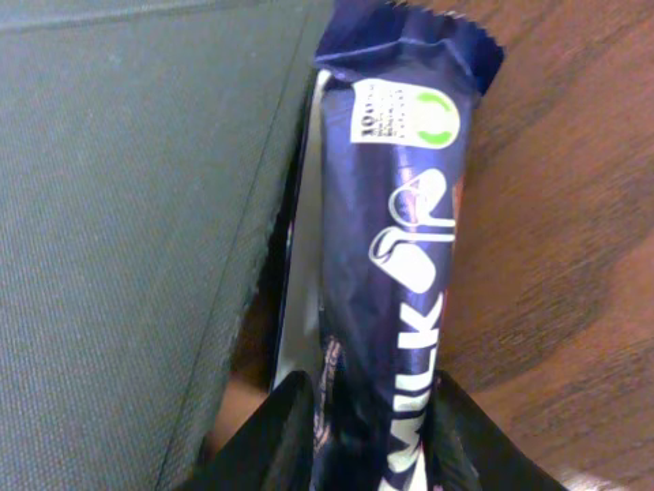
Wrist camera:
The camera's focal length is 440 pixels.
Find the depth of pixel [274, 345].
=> The depth is 0.113m.
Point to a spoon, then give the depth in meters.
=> I can't answer that: there isn't a spoon in the photo.
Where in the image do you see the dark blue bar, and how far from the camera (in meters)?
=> [388, 259], 0.074m
